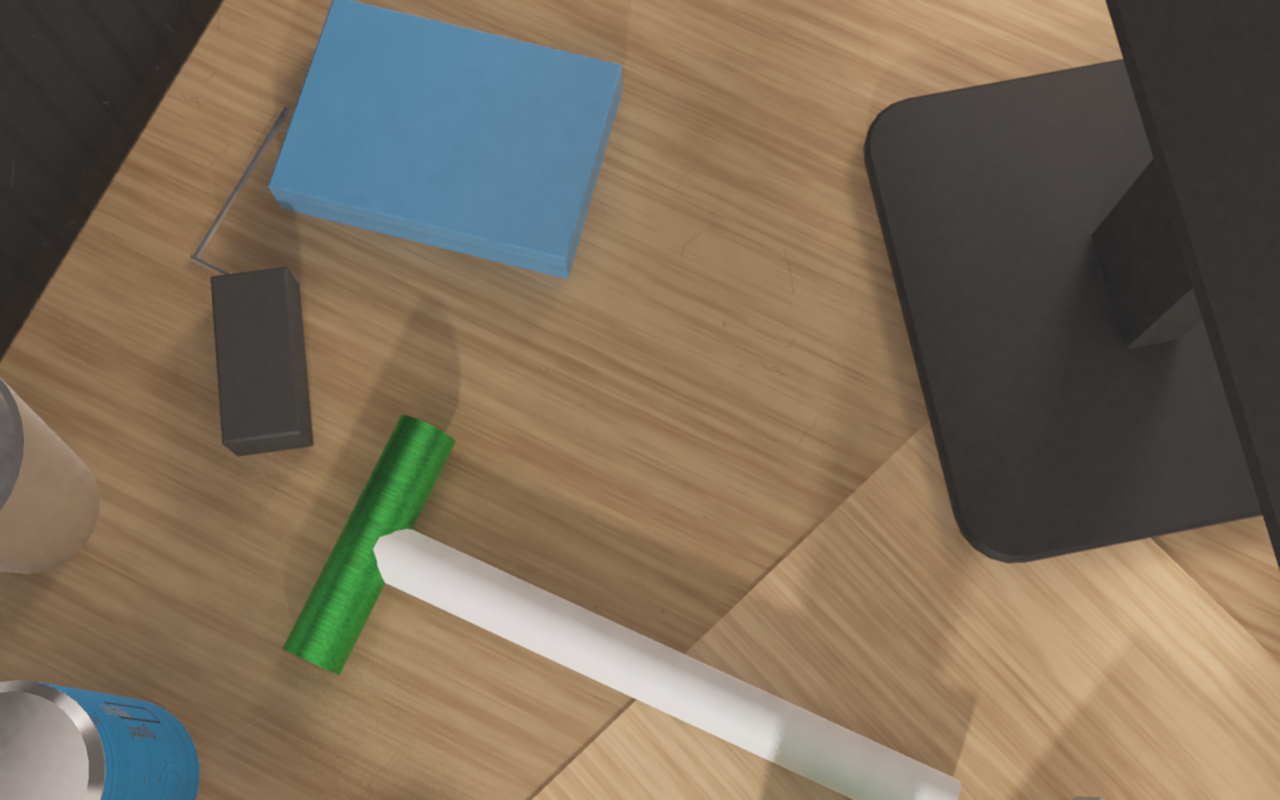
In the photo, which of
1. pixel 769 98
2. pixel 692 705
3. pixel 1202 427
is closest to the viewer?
pixel 692 705

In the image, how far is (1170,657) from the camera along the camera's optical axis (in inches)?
25.09

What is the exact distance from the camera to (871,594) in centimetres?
64.4

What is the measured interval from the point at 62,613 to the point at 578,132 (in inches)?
12.13

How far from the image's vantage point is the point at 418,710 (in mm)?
635

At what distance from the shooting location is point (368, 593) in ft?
2.048

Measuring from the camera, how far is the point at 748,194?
69.3cm

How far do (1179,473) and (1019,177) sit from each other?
150mm

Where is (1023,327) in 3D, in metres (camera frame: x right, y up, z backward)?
(0.170, 0.032, -0.664)

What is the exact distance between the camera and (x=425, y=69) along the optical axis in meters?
0.679

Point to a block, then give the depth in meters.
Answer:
(261,362), 0.645 meters

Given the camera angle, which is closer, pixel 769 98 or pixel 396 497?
pixel 396 497

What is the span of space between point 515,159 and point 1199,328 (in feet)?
1.028

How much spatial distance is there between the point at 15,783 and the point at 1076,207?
49.5 cm

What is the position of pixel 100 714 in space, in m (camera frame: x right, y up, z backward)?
(-0.192, -0.112, -0.533)

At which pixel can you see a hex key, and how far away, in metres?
(233, 196), 0.690 metres

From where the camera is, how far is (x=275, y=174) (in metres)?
0.666

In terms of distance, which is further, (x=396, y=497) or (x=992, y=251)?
(x=992, y=251)

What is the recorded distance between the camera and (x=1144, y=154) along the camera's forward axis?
0.684m
